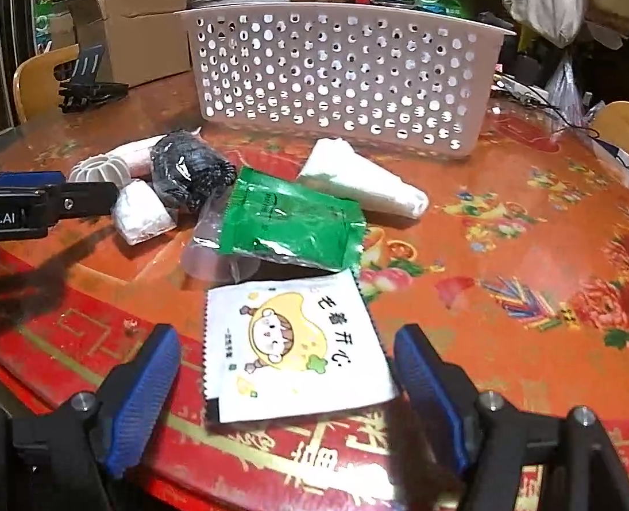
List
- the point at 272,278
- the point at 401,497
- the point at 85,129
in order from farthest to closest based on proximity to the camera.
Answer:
1. the point at 85,129
2. the point at 272,278
3. the point at 401,497

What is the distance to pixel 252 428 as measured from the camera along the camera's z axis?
0.11 metres

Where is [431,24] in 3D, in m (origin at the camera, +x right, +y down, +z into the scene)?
(0.090, -0.167, 0.209)

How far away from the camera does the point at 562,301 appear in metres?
0.16

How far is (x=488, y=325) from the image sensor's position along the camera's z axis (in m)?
0.15

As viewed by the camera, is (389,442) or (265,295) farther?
(265,295)

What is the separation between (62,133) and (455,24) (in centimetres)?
44.5

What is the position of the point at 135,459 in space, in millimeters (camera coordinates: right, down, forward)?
(-41, 49, 65)

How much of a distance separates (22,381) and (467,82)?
0.34 m

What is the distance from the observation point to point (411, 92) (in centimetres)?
25.0

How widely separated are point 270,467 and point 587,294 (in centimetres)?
19.0

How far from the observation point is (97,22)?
421 mm

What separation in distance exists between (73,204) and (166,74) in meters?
0.59

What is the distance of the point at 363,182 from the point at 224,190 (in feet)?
0.26

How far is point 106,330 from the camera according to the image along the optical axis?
13.3 cm

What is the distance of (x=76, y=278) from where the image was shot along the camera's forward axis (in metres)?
0.15

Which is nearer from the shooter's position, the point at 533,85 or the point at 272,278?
the point at 272,278

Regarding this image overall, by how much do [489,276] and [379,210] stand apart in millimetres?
74

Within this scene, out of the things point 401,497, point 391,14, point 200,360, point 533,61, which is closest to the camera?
point 401,497

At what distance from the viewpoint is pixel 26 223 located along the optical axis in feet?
0.36

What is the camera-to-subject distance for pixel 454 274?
0.17 m

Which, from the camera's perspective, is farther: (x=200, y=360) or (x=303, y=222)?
(x=303, y=222)

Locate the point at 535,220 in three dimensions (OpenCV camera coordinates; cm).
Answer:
(16.1, -2.3, 22.0)
